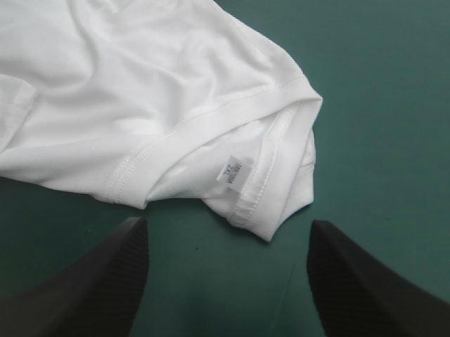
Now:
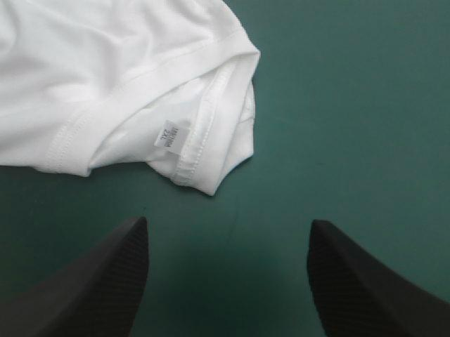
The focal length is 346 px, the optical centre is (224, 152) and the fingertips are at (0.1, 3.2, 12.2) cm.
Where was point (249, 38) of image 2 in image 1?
[311, 85]
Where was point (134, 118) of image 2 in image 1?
[195, 154]
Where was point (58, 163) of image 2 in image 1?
[117, 193]
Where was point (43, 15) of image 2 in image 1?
[120, 54]
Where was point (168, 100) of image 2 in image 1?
[229, 139]
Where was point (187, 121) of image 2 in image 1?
[250, 158]
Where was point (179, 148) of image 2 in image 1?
[241, 185]
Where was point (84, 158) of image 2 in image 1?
[142, 190]
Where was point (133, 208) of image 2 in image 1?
[184, 247]
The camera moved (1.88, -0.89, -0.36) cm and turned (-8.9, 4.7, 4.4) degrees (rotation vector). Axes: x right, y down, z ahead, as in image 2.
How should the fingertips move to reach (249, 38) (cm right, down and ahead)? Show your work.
Match in image 1: (311, 85)
Lens distortion: small
Corrected for the turn = (311, 85) rotated by (8.9, -4.7, -4.4) degrees = (277, 23)
Disparity in x = 277 - 249 = 28 px
Pixels from centre = 277 - 224 = 53 px
Depth = (focal length · move right - pixels from centre · move ahead) / disparity = (346 · 1.88 - 53 · (-0.36)) / 28 = (650.48 - (-19.08)) / 28 = 669.56 / 28 = 23.9 cm
Right of the camera = (x - centre x) · depth / focal length = (249 - 224) · 23.9 / 346 = 1.7 cm
Down from the camera = (y - centre y) · depth / focal length = (38 - 152) · 23.9 / 346 = -7.9 cm
Offset = (right, down, depth) - fingertips = (1.7, -7.9, 23.9) - (0.1, 3.2, 12.2) = (1.6, -11.1, 11.7) cm
Would closing now pinch that exact spot? no
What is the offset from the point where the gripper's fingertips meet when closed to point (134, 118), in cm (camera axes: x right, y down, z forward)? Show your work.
Match in image 1: (195, 154)
Lens distortion: small
Corrected for the turn = (195, 154) rotated by (8.9, -4.7, -4.4) degrees = (164, 103)
Disparity in x = 164 - 134 = 30 px
Pixels from centre = 164 - 224 = -60 px
Depth = (focal length · move right - pixels from centre · move ahead) / disparity = (346 · 1.88 - (-60) · (-0.36)) / 30 = (650.48 - 21.6) / 30 = 628.88 / 30 = 21.0 cm
Right of the camera = (x - centre x) · depth / focal length = (134 - 224) · 21.0 / 346 = -5.5 cm
Down from the camera = (y - centre y) · depth / focal length = (118 - 152) · 21.0 / 346 = -2.1 cm
Offset = (right, down, depth) - fingertips = (-5.5, -2.1, 21.0) - (0.1, 3.2, 12.2) = (-5.6, -5.3, 8.8) cm
Would closing now pinch that exact spot? no
